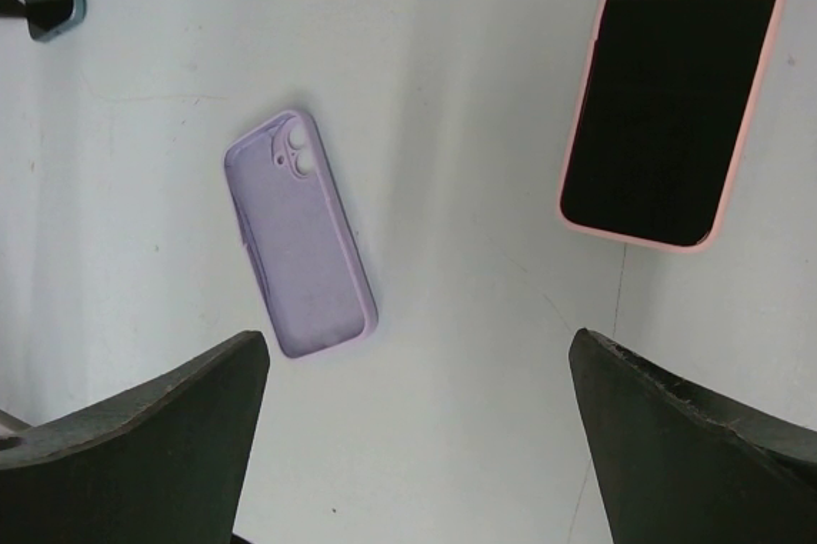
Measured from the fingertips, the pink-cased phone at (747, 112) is 7 inches away.
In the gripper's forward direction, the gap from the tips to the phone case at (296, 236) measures 7 inches.
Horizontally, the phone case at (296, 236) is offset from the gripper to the left.
